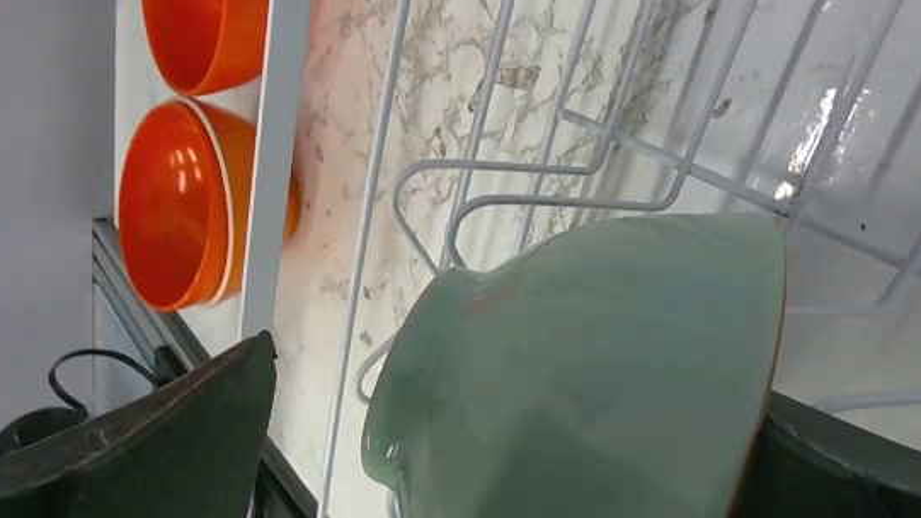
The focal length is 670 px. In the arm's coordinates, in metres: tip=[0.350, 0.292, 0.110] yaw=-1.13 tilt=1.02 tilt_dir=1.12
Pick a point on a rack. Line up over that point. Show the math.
Rack: pixel (884, 189)
Going straight down, the gripper lands at: (461, 353)
Gap right in the picture ≈ 0.058 m
Gap up in the picture ≈ 0.034 m
Picture right, in the arm's axes = (cos(yaw), sin(yaw)) = (cos(-1.13), sin(-1.13)) = (0.427, -0.904)
Picture up, in the arm's axes = (-sin(yaw), cos(yaw)) = (0.904, 0.427)
Move = gap right × picture right + gap up × picture up = 0.058 × (0.427, -0.904) + 0.034 × (0.904, 0.427) = (0.056, -0.038) m
Target = tip + move = (0.350, 0.292) + (0.056, -0.038) = (0.406, 0.254) m
Length of the move = √(0.056² + (-0.038)²) = 0.068 m
Lined up before moving (within 0.02 m)? 0.068 ≥ 0.02, so no
